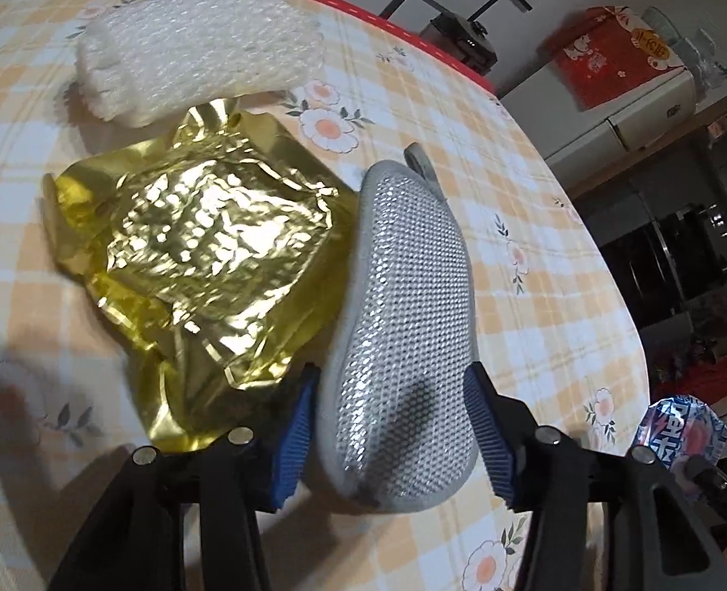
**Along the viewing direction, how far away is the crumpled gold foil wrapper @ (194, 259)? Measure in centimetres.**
9.6 centimetres

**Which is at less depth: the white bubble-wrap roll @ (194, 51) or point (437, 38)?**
the white bubble-wrap roll @ (194, 51)

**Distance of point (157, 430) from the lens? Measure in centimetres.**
8.9 centimetres

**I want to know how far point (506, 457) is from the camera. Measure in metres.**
0.072 metres

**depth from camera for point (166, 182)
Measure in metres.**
0.094 metres

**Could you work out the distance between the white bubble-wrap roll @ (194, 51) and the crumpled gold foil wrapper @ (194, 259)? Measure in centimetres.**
8.9 centimetres

